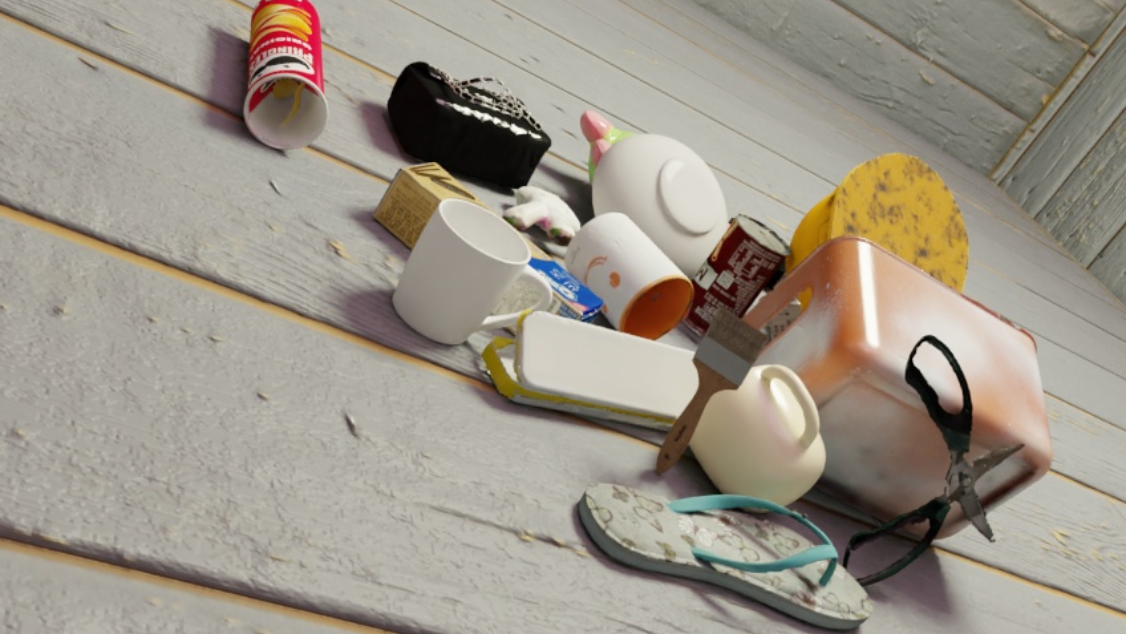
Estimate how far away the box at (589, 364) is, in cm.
99.4
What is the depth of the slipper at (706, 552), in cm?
90.8
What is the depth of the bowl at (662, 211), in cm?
131.8
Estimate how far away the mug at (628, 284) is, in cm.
116.3
